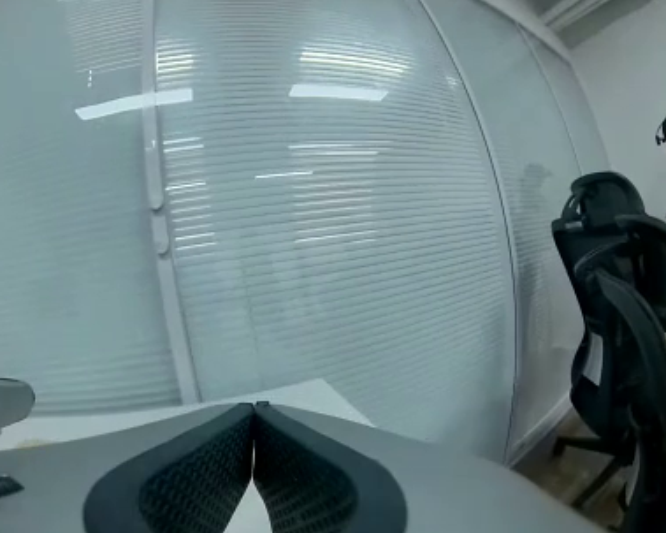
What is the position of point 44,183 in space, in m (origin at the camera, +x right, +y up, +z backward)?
(-0.627, 0.197, -0.351)

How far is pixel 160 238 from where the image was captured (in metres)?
0.460

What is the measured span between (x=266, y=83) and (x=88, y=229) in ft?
1.861

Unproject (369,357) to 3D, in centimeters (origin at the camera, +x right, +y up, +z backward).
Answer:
(10.2, -23.6, -68.8)

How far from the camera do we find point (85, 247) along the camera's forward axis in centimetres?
39.9

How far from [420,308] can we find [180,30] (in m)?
1.026

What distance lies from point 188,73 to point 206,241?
1.461ft

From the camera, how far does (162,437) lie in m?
0.062

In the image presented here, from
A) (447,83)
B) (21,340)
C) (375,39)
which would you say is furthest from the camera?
(447,83)

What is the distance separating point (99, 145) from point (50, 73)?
12.31 inches

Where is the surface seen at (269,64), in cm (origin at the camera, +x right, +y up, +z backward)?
(-13.9, 54.8, -59.8)

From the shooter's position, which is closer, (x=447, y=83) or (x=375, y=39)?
(x=375, y=39)

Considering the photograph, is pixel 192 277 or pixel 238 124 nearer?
pixel 192 277

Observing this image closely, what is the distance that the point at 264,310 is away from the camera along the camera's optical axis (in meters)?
0.576

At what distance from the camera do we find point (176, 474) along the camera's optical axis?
5.1 centimetres

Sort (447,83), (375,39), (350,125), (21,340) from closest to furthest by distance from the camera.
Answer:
(21,340) → (350,125) → (375,39) → (447,83)

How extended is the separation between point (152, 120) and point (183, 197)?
0.690 feet

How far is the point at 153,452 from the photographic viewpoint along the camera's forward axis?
0.052 m

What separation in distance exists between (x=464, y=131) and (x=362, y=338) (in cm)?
79.2

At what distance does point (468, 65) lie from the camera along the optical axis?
95.3cm

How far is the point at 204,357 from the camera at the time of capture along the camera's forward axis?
514mm

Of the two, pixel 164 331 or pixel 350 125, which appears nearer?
pixel 164 331

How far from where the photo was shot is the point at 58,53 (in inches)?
13.40
